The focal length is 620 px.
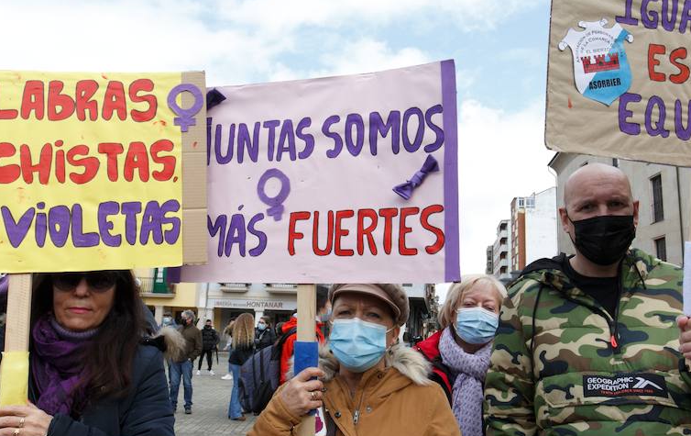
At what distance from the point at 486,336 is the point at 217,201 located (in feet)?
4.63

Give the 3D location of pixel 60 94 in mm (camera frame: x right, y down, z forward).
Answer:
(-1111, -478, 2456)

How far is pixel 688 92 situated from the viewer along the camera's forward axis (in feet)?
7.30

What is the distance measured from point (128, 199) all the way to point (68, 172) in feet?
0.81

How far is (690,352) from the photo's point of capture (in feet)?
5.74

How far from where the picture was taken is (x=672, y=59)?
223cm

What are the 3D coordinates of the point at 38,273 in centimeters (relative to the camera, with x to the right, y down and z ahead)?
(-119, 22, 241)

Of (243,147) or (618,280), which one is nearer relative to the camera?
(618,280)

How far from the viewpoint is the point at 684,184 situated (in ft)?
102

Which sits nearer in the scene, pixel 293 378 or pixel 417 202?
pixel 293 378

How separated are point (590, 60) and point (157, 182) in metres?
1.67

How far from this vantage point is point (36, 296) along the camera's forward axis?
2.35 m

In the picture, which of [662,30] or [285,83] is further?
[285,83]

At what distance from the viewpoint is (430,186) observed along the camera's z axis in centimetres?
246

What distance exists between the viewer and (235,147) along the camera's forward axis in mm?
2678

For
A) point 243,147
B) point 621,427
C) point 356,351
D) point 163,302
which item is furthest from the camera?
point 163,302

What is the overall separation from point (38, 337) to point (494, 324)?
6.41ft

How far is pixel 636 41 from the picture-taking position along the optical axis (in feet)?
7.34

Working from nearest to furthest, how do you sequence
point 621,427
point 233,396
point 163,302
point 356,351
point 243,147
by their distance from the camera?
point 621,427 → point 356,351 → point 243,147 → point 233,396 → point 163,302

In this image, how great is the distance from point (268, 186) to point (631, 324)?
149 cm

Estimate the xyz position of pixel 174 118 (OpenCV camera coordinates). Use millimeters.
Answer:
(-678, -390, 2490)

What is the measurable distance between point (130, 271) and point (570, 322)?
163cm

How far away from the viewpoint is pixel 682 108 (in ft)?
7.25
